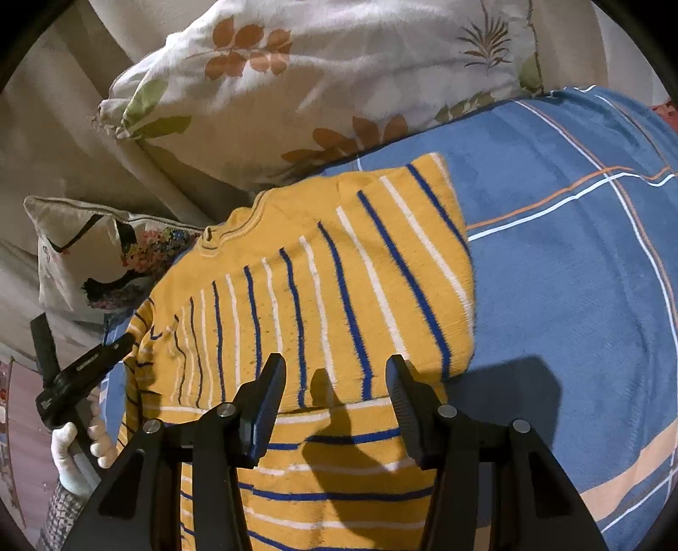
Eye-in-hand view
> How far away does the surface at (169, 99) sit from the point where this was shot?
Roughly 16 cm
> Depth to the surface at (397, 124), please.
Roughly 23 cm
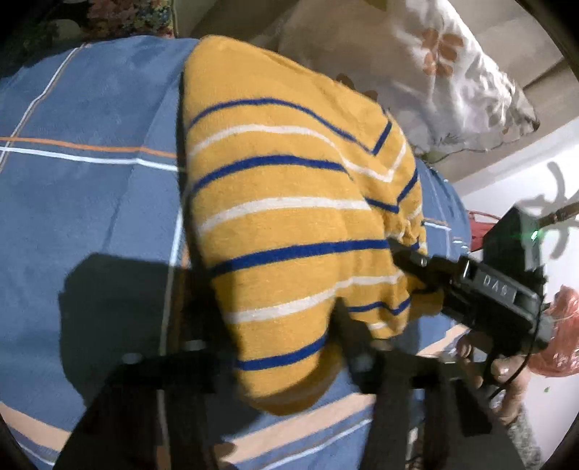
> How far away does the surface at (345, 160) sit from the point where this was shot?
Roughly 14 cm
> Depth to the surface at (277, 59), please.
Roughly 15 cm
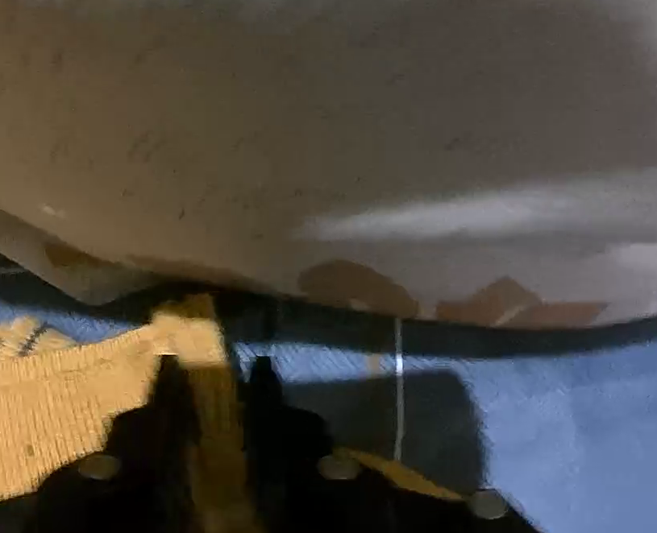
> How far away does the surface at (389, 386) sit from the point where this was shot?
Roughly 14 cm
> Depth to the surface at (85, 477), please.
Roughly 7 cm
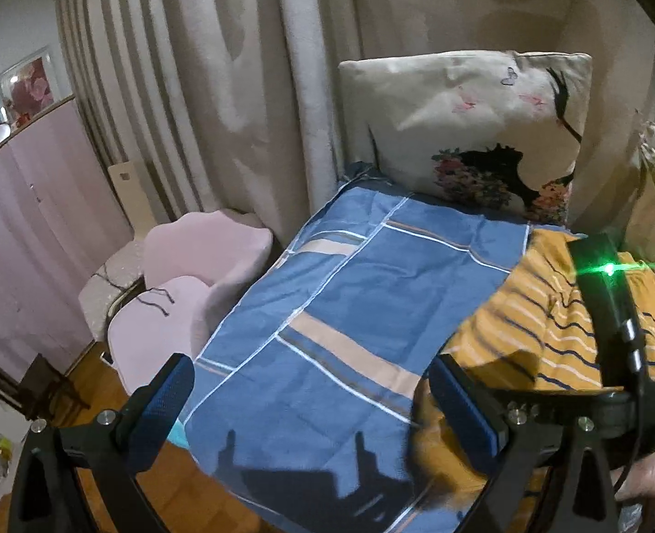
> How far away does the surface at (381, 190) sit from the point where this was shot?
Roughly 48 cm
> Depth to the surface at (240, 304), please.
Roughly 34 cm
